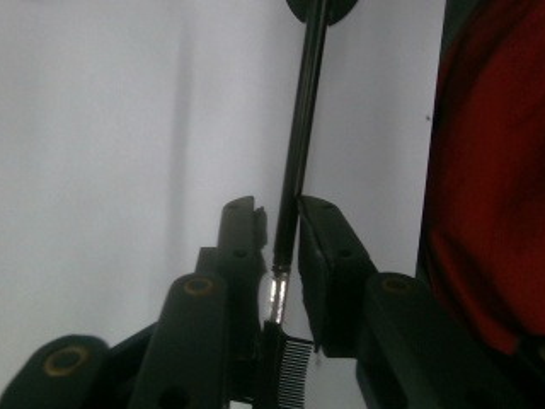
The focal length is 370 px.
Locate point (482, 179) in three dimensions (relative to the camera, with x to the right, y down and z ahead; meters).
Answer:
(0.118, -0.014, 0.217)

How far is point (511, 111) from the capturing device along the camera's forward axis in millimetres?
224

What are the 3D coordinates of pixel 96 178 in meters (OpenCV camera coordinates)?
(-0.076, -0.011, 0.154)

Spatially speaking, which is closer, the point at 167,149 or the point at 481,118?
the point at 167,149

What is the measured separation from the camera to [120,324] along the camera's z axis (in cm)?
15.2

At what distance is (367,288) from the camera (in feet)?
0.239

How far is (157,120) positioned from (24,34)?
6.8 centimetres

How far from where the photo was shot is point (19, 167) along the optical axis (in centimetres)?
14.8

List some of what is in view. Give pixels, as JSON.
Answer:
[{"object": "rod", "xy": [302, 138]}]

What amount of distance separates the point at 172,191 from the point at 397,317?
11.8 centimetres

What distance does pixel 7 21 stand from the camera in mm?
150

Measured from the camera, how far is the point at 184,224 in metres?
0.160

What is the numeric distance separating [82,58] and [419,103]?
15.8cm

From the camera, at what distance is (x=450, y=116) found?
0.762ft

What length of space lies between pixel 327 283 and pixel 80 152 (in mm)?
127

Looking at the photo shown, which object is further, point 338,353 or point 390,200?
point 390,200

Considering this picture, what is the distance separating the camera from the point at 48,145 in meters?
0.151

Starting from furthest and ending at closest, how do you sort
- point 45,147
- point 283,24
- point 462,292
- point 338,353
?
1. point 462,292
2. point 283,24
3. point 45,147
4. point 338,353
